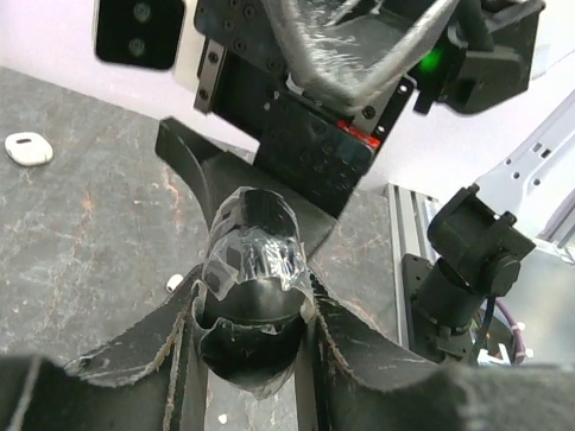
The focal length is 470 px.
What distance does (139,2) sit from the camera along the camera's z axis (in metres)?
0.22

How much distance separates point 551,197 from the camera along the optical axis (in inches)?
17.18

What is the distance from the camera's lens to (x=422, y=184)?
2.606 ft

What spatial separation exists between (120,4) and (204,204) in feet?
0.35

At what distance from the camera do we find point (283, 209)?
124mm

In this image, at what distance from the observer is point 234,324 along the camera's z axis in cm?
9.5

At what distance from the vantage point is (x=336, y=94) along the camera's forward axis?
10.8 centimetres

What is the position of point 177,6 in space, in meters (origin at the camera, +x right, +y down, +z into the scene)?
(-0.054, -0.102, 0.224)

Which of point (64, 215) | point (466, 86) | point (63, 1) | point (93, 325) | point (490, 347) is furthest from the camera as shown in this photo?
point (63, 1)

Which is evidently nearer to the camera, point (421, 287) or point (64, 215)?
point (64, 215)

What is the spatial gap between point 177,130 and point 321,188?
7.6 cm

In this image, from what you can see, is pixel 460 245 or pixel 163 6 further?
pixel 460 245

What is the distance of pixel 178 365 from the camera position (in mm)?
79

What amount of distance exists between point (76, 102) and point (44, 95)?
48mm

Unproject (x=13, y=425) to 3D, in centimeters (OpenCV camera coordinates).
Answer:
(-2.0, 1.5, 3.2)

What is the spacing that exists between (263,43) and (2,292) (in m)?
0.33

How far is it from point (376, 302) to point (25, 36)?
0.70 meters

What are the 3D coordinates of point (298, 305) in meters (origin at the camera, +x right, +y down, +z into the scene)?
(0.002, 0.020, 0.101)

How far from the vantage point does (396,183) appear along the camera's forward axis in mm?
799

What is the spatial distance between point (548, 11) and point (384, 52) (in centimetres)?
21.7

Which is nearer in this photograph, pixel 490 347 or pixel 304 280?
pixel 304 280

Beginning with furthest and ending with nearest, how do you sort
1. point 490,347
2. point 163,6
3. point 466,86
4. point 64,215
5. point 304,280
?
point 490,347, point 64,215, point 466,86, point 163,6, point 304,280

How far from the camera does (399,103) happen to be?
0.19m
